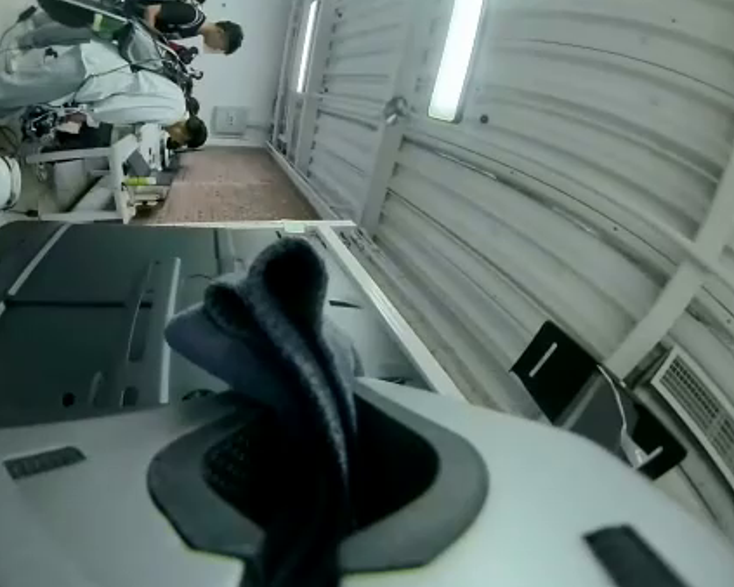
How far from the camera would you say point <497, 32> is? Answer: 40.2 inches.
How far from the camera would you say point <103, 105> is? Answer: 24.4 inches.
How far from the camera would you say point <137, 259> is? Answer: 12.8 inches.
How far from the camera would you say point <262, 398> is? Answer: 3.2 inches.
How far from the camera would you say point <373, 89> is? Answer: 76.7 inches.
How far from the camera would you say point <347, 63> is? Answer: 85.2 inches.
